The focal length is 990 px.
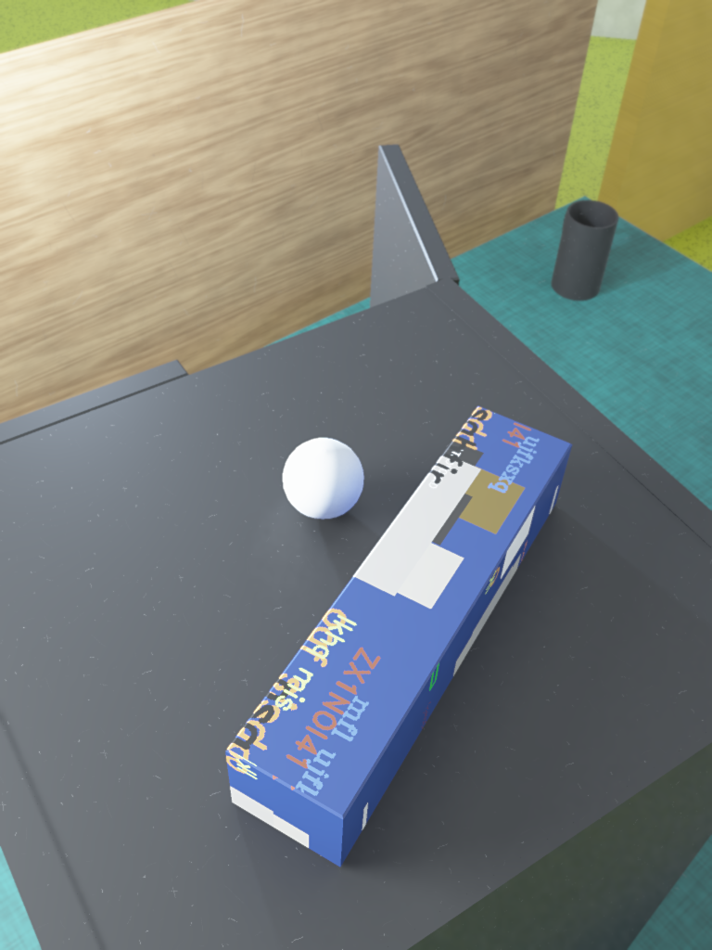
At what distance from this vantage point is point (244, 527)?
0.44 metres

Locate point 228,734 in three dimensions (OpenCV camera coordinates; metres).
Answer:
(-0.048, 0.097, 0.371)

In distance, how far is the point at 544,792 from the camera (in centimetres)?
36.0

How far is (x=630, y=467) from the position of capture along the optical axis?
1.546ft

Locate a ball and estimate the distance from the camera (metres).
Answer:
[323, 478], 0.418 metres

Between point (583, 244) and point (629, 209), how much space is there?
1414 millimetres

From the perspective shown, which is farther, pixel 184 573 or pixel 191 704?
pixel 184 573

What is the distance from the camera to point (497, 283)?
4.501 feet

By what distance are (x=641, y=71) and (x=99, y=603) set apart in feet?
7.40

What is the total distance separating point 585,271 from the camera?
4.316 feet

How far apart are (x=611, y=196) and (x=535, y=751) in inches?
93.49

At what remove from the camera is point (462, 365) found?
0.52 metres

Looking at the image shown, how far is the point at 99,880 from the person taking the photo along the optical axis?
1.093 feet

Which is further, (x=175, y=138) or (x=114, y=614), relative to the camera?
(x=175, y=138)

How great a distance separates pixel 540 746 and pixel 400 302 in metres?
0.27

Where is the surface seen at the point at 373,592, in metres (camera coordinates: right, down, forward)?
(0.006, 0.044, 0.368)

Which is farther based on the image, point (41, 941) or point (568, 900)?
point (568, 900)

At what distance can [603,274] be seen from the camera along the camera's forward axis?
1.34 m
